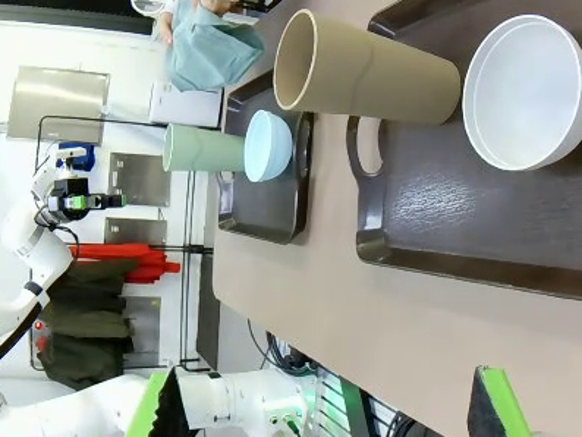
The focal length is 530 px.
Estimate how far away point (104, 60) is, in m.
4.124
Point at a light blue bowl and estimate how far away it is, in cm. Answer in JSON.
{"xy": [269, 142], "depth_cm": 78.2}
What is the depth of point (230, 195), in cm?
109.1
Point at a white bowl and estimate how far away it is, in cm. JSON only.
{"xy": [528, 91], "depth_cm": 39.2}
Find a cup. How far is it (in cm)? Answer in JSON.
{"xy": [333, 66], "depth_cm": 40.9}
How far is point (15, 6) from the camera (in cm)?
373.0
